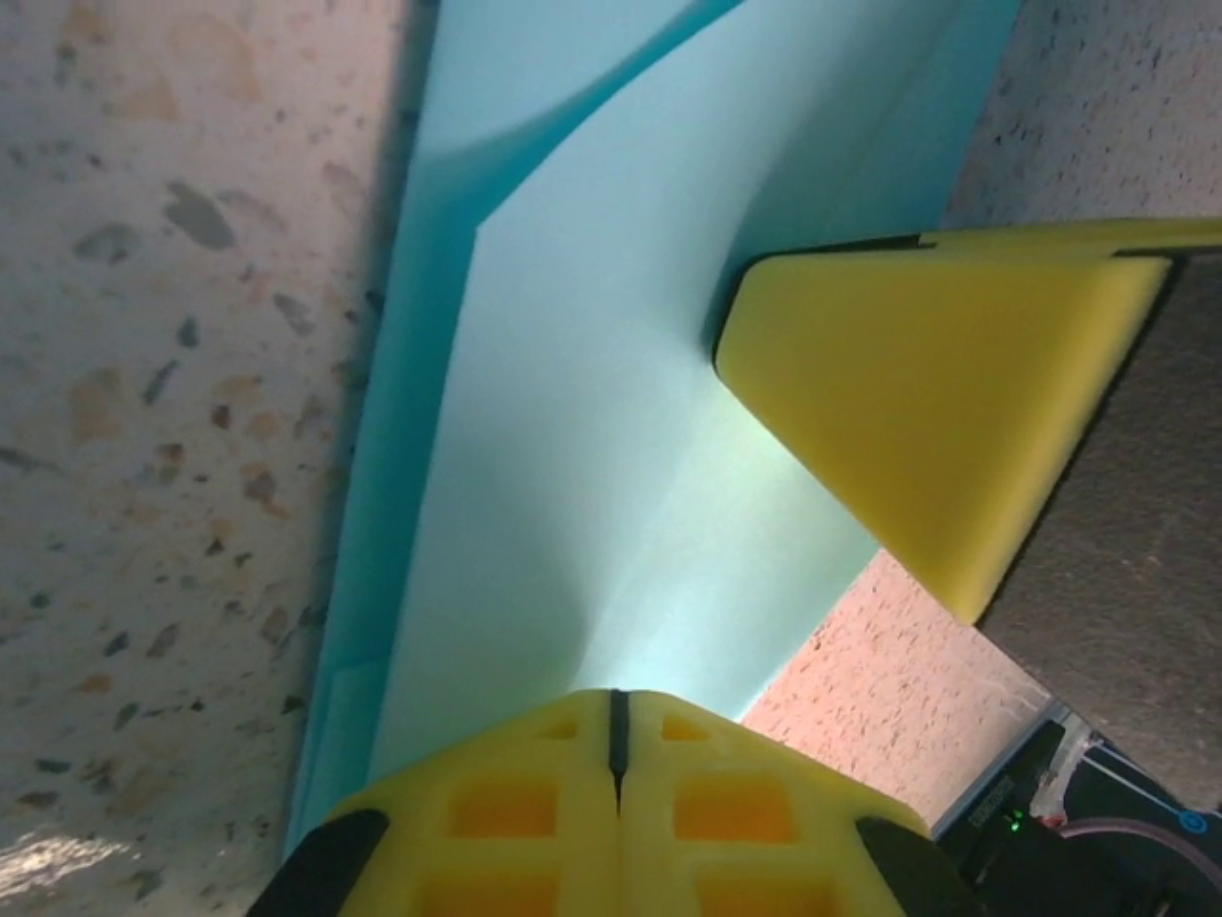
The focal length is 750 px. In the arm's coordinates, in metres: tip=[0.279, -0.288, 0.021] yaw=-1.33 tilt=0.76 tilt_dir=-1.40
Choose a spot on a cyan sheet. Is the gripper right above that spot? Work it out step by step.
Cyan sheet: at (569, 520)
Going straight down, the gripper lands at: (576, 692)
Offset right in the picture: about 0.001 m
Offset up in the picture: about 0.028 m
Picture right, in the arm's axes = (cos(yaw), sin(yaw)) = (cos(-1.33), sin(-1.33)) = (0.238, -0.971)
Picture up, in the arm's axes = (-sin(yaw), cos(yaw)) = (0.971, 0.238)
Move = offset right * picture right + offset up * picture up = 0.001 * (0.238, -0.971) + 0.028 * (0.971, 0.238) = (0.027, 0.006) m
Target = tip + move = (0.279, -0.288) + (0.027, 0.006) = (0.306, -0.282) m
Distance to move = sqrt(0.027^2 + 0.006^2) = 0.028 m
Lined up (within 0.02 m)? 0.028 >= 0.02, so no
